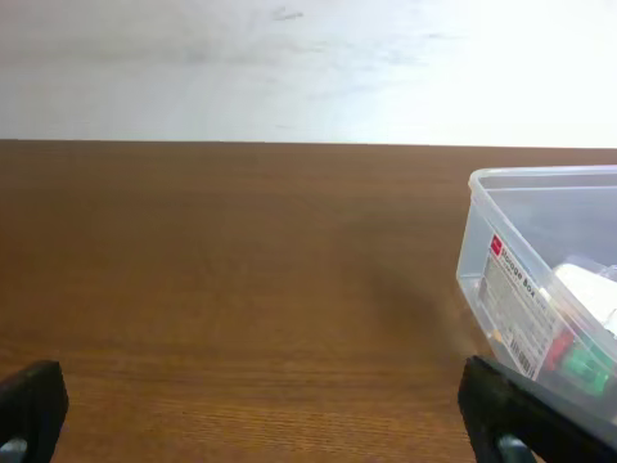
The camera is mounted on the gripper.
Question: For the next grasp on the container at (561,219), shift left or shift right?
(1) right (2) left
Answer: (1) right

Question: how far ahead along the gripper direction is the container at (561,219)
(1) 360 mm (2) 235 mm (3) 843 mm (4) 551 mm
Answer: (2) 235 mm

